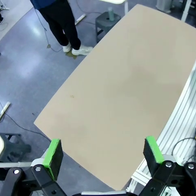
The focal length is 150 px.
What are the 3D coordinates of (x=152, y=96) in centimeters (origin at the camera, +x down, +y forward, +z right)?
(-1.0, 74.2, 28.3)

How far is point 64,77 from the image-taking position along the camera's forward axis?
193.6 cm

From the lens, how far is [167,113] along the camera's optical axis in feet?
2.278

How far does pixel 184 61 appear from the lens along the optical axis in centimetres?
78.1

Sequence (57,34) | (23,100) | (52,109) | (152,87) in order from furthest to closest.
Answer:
1. (23,100)
2. (57,34)
3. (52,109)
4. (152,87)

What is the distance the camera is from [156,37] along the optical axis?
87.3 centimetres

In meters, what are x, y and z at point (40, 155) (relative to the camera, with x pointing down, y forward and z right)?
(0.693, 1.634, -0.708)

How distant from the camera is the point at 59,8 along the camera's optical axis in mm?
1211

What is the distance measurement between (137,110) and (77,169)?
44.34 inches

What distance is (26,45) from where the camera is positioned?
7.746 ft

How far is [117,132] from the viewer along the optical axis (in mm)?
708

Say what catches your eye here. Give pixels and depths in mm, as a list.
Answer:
- bare beige table [128,82]: 793 mm

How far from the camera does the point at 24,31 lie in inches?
101.13

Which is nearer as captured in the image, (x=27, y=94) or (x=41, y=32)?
(x=27, y=94)

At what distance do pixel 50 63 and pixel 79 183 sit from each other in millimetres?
1663

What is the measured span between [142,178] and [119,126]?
34.1 centimetres

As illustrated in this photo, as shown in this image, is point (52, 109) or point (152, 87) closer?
point (152, 87)

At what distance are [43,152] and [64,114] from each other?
1130mm
